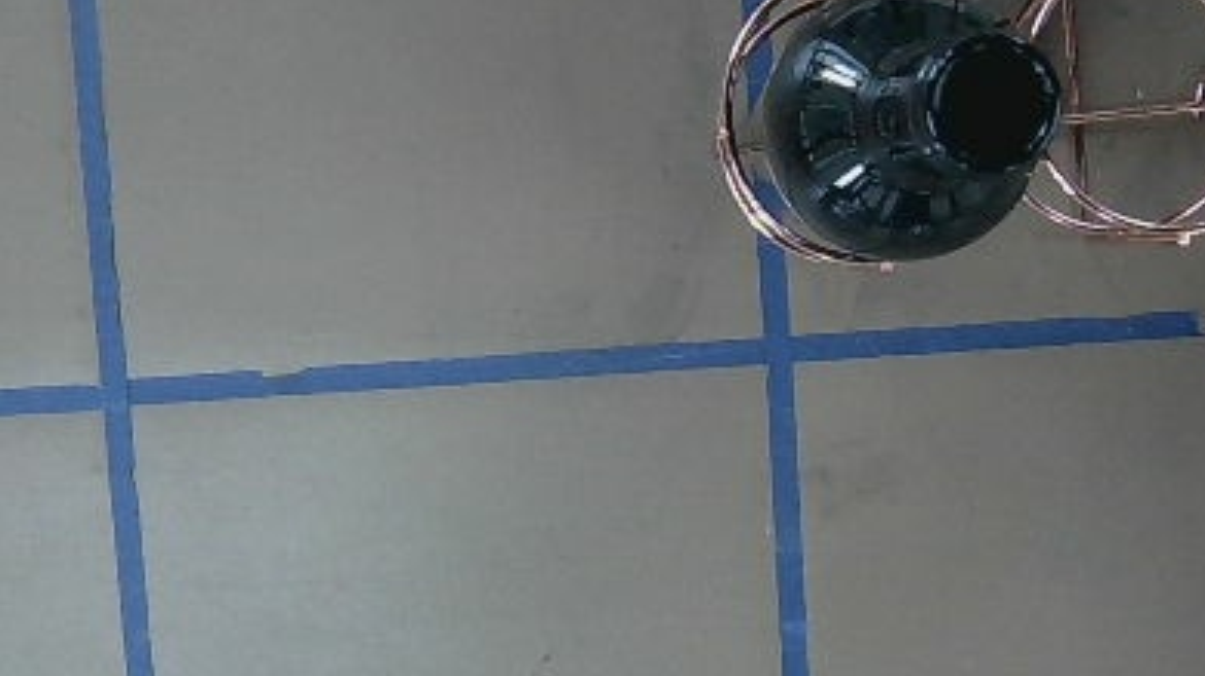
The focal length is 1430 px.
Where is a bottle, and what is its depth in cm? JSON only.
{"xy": [906, 112], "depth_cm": 29.2}
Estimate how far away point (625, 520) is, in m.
0.524
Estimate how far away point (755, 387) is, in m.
0.520
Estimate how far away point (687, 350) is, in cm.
51.9
